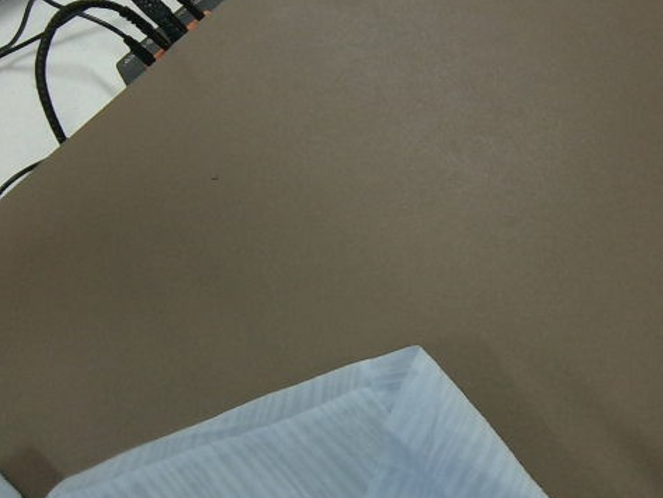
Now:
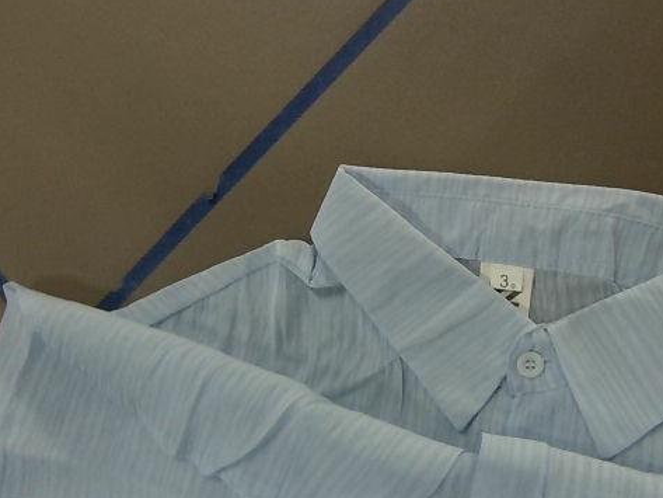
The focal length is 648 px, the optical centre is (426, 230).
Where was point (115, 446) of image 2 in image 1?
out of view
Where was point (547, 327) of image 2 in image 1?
out of view
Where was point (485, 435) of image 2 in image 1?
out of view
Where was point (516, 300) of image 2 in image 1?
out of view
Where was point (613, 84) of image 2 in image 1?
out of view
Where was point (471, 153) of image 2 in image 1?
out of view
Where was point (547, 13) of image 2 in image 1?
out of view
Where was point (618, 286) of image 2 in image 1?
out of view
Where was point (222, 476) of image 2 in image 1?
out of view
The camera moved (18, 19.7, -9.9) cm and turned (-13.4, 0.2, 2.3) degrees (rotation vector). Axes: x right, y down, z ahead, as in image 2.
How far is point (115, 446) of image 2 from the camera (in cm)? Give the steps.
Match in image 1: out of view, so can't triangulate
Depth by eye: about 31.3 cm
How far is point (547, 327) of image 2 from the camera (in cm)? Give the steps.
Match in image 1: out of view, so can't triangulate
Depth by eye: about 28.1 cm
